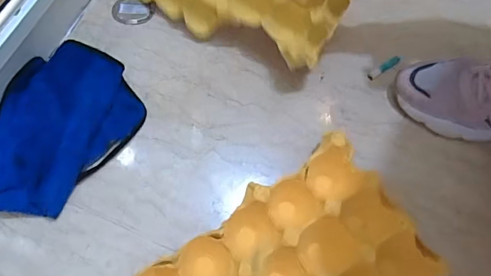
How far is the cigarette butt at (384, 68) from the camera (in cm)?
54.9
